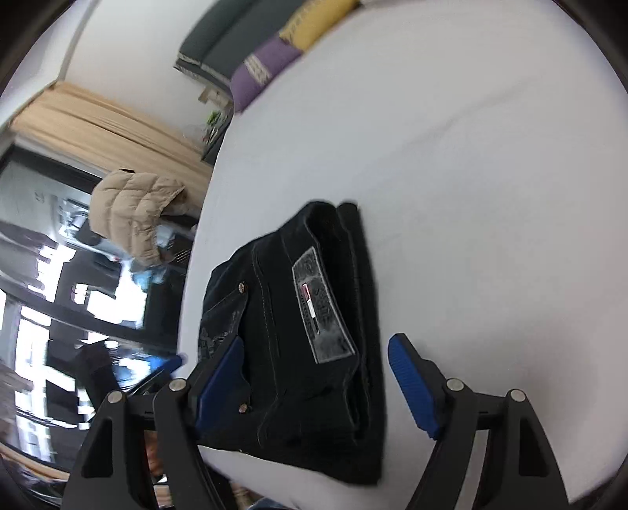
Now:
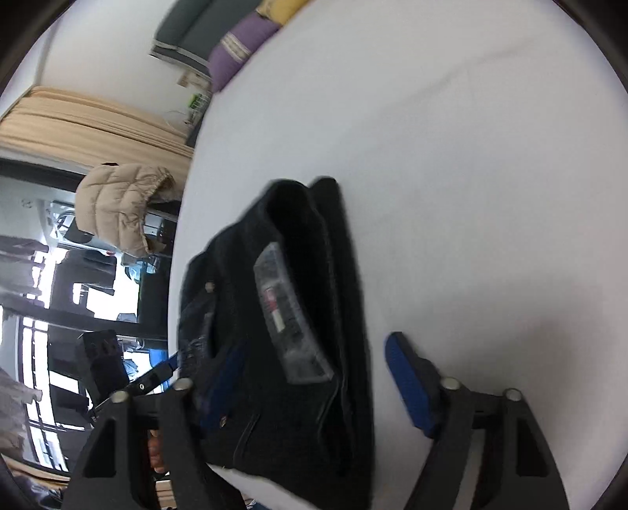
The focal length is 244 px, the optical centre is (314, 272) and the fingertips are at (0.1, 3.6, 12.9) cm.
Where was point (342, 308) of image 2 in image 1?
[362, 300]
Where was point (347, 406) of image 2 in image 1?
[366, 378]
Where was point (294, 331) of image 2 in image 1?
[324, 317]
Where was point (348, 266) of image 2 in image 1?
[366, 272]
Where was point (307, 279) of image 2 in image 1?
[335, 279]
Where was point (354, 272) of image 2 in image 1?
[371, 277]
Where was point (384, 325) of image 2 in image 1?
[394, 323]
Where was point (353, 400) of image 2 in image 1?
[370, 376]
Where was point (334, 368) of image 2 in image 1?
[356, 346]
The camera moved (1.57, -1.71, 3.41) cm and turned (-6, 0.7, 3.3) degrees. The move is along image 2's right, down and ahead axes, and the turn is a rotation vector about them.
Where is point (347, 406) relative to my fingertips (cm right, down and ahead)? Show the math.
In image 1: (366, 378)
Lens distortion: too large to triangulate
Depth by eye ≈ 11.2 cm
Right of the camera ≈ 1.7 cm
Down from the camera ≈ 6.9 cm
Offset = (right, down, depth) - fingertips = (1.7, 6.9, 11.2) - (0.1, 3.6, 12.9) = (1.6, 3.3, -1.7) cm
Between the fingers? no
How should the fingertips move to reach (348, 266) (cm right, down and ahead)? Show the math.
In image 1: (366, 272)
Lens distortion: small
Without the rotation = (366, 272) rotated by (6, -0.7, -3.3) degrees = (362, 243)
Disparity in y = 243 - 266 = -23 px
Pixels from centre = 243 - 272 = -29 px
Depth = (focal length * move down - pixels from centre * move ahead) / disparity = (244 * (-1.71) - (-29) * 3.41) / (-23) = (-417.24 - (-98.89)) / (-23) = -318.35 / (-23) = 13.8 cm
Right of the camera = (x - centre x) * depth / focal length = (348 - 314) * 13.8 / 244 = 1.9 cm
Down from the camera = (y - centre y) * depth / focal length = (266 - 272) * 13.8 / 244 = -0.3 cm
Offset = (right, down, depth) - fingertips = (1.9, -0.3, 13.8) - (0.1, 3.6, 12.9) = (1.8, -3.9, 0.9) cm
Between the fingers? no
